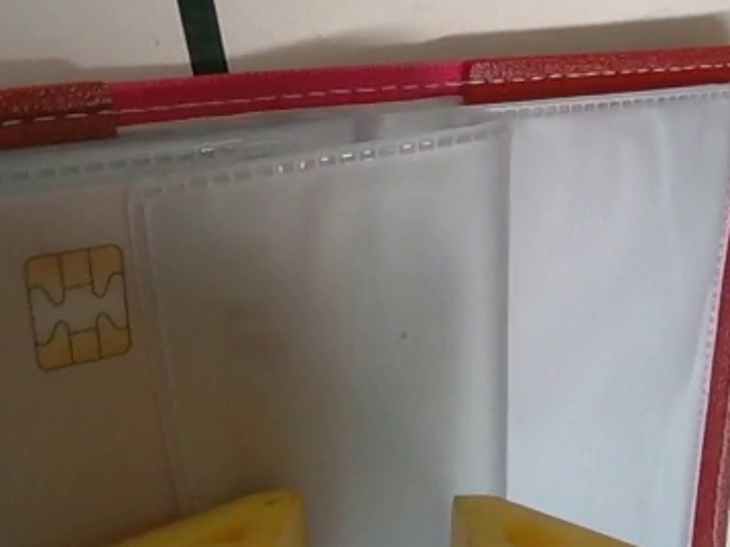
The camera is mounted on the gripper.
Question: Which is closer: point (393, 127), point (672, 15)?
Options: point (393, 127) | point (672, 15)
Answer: point (393, 127)

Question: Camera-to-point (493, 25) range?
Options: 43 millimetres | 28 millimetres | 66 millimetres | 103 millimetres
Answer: 103 millimetres

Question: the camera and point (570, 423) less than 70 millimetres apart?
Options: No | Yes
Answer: No

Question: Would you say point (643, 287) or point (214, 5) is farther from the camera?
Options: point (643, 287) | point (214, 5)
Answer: point (643, 287)

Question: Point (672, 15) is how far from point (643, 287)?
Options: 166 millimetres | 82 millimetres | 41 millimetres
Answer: 41 millimetres

